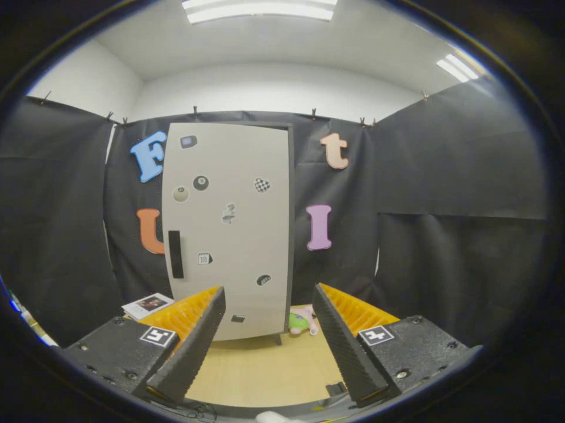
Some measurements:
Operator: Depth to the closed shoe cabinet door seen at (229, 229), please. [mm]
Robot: 529 mm
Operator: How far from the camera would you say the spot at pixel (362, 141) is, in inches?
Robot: 51.1 in
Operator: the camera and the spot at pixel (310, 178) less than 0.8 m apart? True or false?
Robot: false
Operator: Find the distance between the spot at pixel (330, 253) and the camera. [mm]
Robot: 1225 mm
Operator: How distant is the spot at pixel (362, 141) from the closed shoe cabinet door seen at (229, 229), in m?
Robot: 1.279 m
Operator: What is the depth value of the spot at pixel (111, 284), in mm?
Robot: 787 mm
